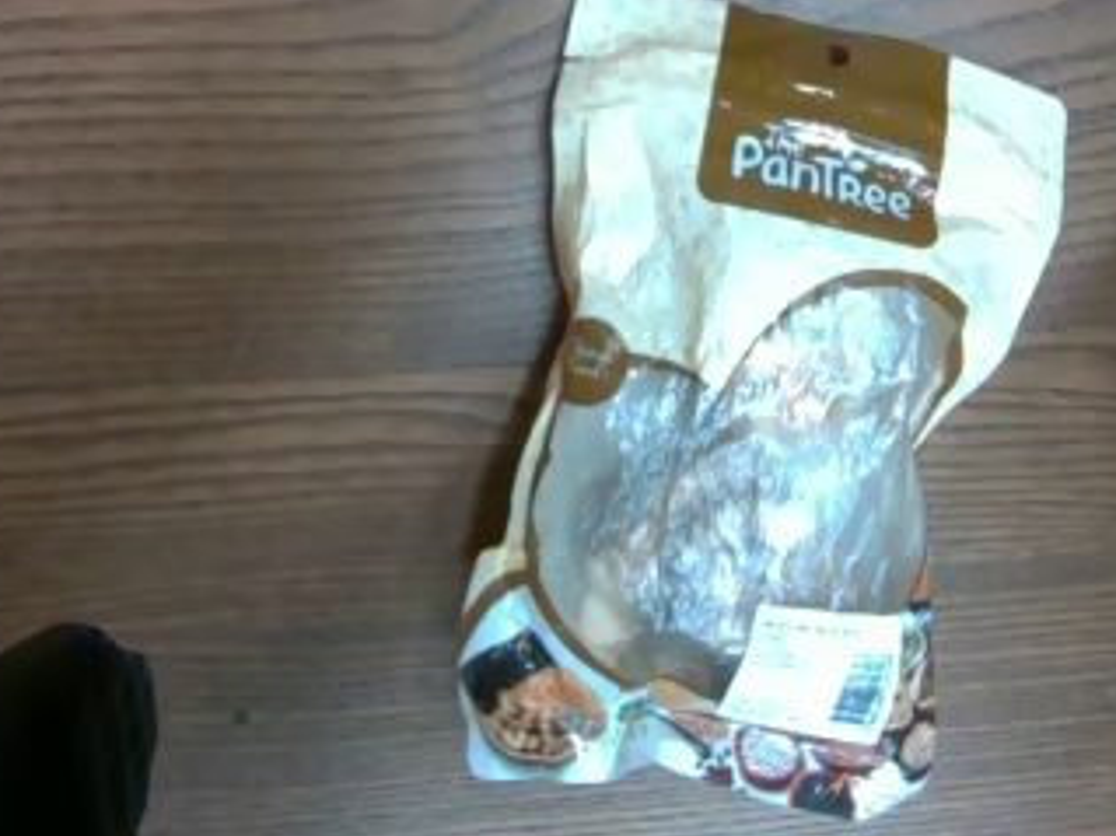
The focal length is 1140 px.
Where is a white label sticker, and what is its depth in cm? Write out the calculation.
Location: (820, 673)
Opposite edges: (802, 732), (819, 614)
Size in pixels = sqrt((819 - 802)^2 + (732 - 614)^2) = 119 px
True size: about 3.4 cm
Depth = focal length * true size / size in pixels = 1140 * 3.4 / 119 = 32.6 cm
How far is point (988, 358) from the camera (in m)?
0.335
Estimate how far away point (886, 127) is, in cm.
31.9
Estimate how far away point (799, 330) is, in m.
0.308
